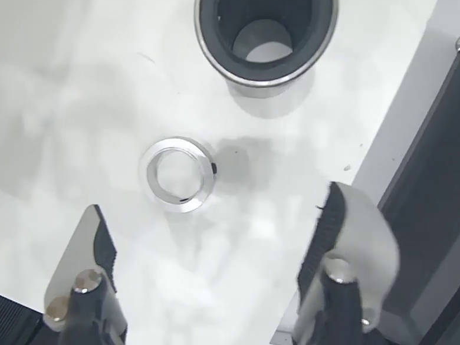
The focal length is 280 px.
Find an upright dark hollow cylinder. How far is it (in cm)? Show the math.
Pixel: (220, 18)
Opposite edges: (198, 6), (337, 13)
Size in the image = sqrt((337 - 198)**2 + (13 - 6)**2) = 139 px
Real size ~ 4.9 cm
Depth = focal length * real size / size in the image = 280 * 4.9 / 139 = 9.9 cm
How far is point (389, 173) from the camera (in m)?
0.732
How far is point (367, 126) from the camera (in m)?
0.162
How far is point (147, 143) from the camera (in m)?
0.187
